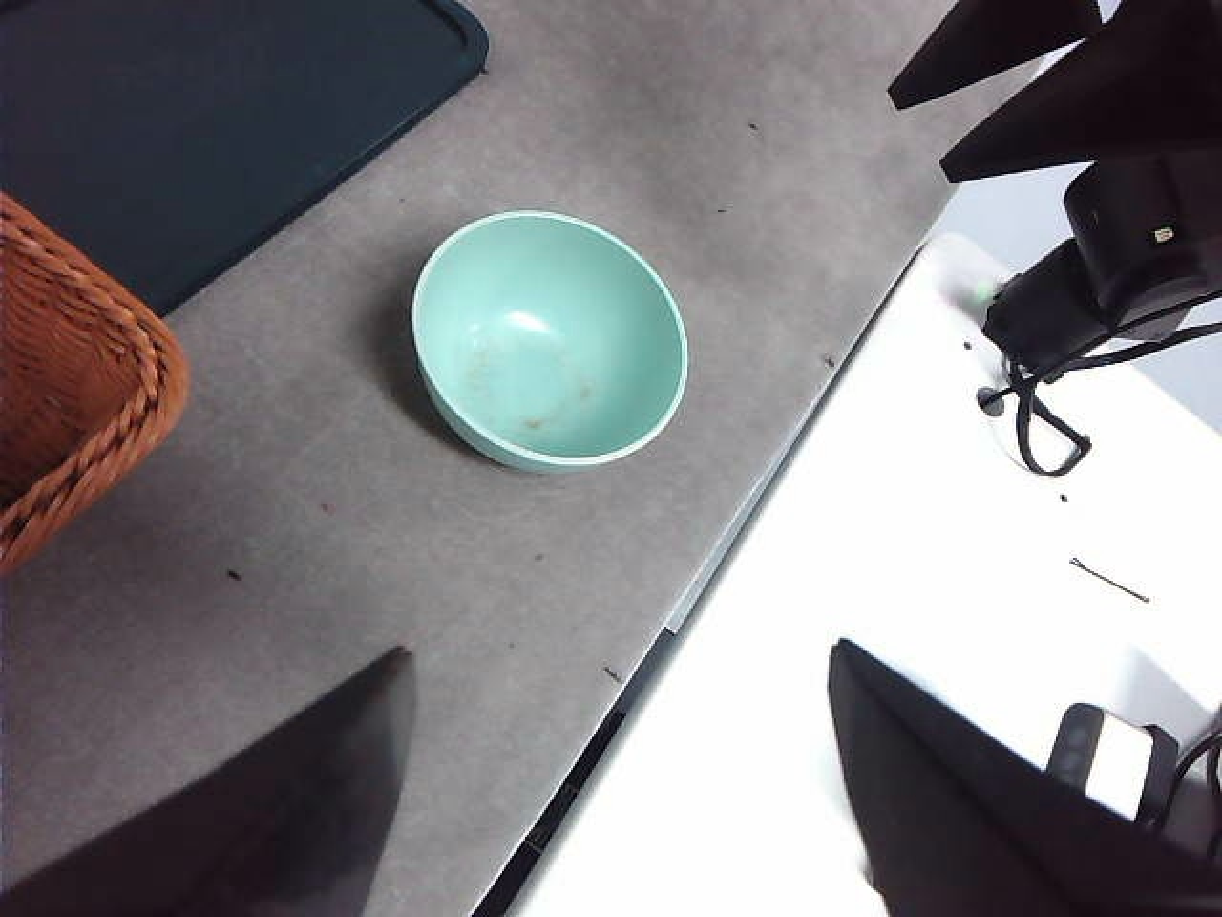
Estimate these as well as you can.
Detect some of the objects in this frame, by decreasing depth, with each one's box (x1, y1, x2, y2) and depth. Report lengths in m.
1. mint green bowl: [412, 212, 687, 472], 0.422 m
2. dark rectangular tray: [0, 0, 487, 313], 0.393 m
3. brown wicker basket: [0, 193, 189, 575], 0.313 m

